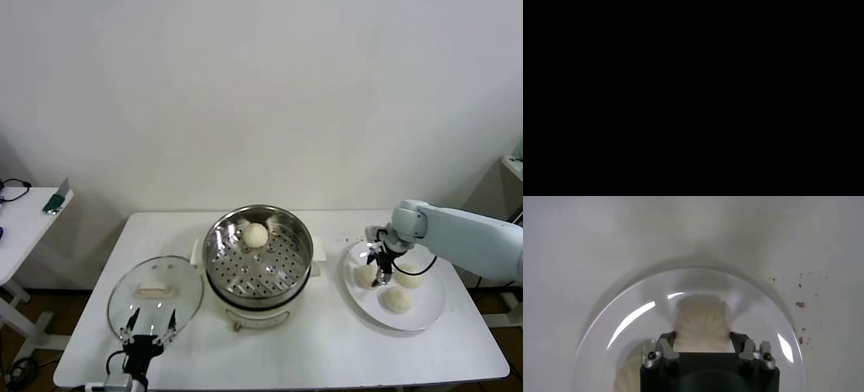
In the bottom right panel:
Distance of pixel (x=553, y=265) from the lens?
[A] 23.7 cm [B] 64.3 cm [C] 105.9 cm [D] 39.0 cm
A
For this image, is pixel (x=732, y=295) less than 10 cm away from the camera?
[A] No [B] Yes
A
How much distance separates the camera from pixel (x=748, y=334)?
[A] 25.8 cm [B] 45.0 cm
A
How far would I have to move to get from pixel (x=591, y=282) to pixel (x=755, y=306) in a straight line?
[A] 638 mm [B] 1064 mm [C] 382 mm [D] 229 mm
D
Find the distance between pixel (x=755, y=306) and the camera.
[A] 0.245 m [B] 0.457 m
A
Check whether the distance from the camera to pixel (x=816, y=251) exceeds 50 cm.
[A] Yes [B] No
B
